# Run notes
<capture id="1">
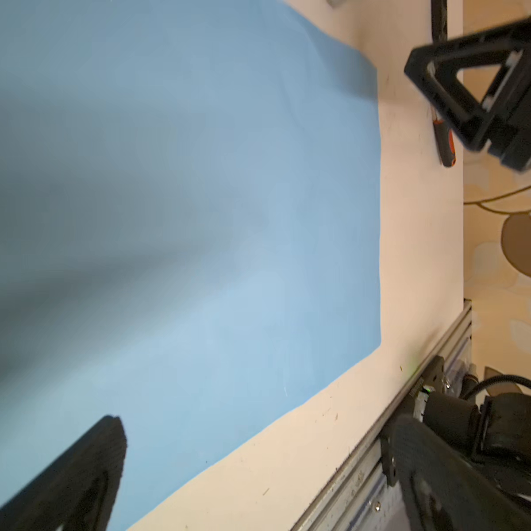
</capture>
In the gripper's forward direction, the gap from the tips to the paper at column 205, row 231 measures 3.8 inches.
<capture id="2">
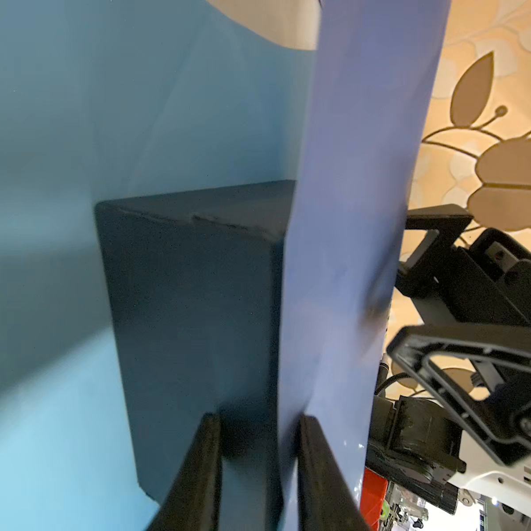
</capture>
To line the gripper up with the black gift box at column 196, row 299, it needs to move 0.7 inches left.
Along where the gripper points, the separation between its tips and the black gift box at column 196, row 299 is 0.4 inches.
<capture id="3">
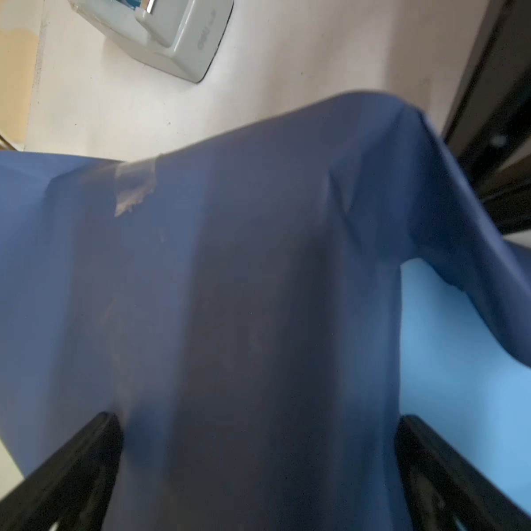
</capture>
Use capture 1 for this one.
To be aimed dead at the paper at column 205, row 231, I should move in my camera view up.
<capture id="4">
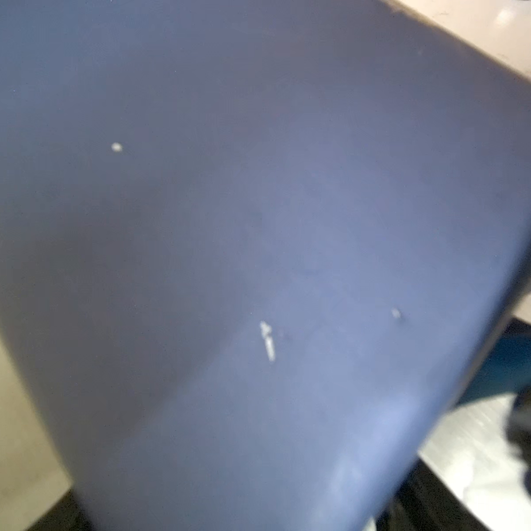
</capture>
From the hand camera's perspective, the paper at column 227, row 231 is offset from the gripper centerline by 2.7 inches up.
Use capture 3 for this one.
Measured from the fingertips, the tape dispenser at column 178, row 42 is 7.7 inches away.
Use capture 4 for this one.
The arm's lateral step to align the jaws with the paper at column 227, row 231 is 0.2 inches left.
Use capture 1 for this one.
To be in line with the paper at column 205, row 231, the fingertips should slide 1.2 inches left.
